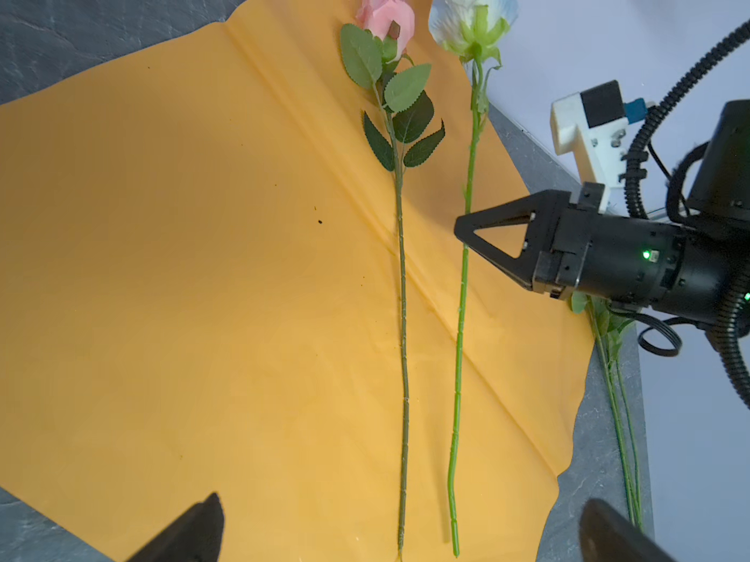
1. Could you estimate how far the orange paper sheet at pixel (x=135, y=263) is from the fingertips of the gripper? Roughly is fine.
22 cm
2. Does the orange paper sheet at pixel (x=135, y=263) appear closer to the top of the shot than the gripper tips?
yes
